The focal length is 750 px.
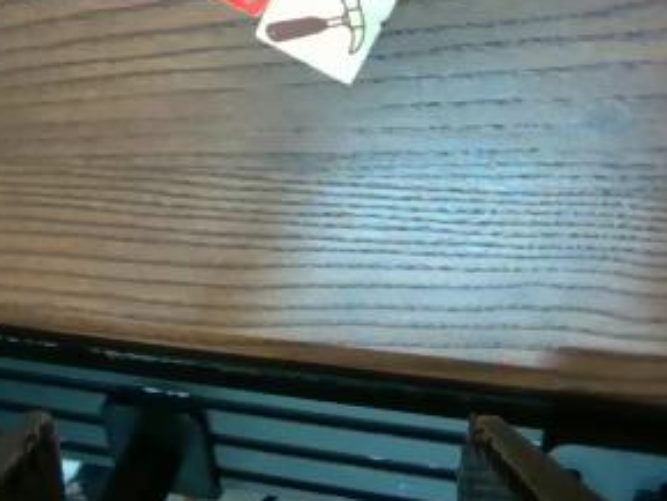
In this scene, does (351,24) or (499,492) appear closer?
(499,492)

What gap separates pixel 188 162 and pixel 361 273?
75mm

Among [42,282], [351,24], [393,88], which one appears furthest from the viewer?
[42,282]

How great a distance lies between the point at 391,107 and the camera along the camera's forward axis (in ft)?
0.784

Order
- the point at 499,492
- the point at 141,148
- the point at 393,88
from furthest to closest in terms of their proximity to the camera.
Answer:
the point at 141,148
the point at 393,88
the point at 499,492

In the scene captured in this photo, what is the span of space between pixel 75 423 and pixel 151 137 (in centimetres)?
14.5

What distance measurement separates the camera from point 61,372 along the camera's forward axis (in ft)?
1.032

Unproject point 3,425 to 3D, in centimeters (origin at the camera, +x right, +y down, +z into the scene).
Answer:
(-15.4, 8.2, 34.3)

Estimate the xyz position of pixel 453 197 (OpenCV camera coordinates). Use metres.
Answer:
(0.039, -0.018, 0.253)

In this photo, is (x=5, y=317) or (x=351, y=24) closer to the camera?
(x=351, y=24)

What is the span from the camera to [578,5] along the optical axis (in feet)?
0.693

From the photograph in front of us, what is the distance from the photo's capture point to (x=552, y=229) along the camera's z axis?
25.3cm

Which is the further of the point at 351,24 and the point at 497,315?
the point at 497,315

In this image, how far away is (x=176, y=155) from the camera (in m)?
0.265

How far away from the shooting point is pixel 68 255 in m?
0.302

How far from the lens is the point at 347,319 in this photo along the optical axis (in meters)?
0.292

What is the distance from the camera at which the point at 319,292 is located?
28.7 centimetres

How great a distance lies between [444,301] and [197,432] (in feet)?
0.376

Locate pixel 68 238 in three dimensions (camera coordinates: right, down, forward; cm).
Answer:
(-10.9, -0.5, 29.7)

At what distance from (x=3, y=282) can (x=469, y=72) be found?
8.58 inches

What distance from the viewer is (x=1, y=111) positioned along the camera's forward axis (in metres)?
0.268

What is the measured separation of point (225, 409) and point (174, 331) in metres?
0.039

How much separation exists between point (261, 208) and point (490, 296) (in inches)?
3.40
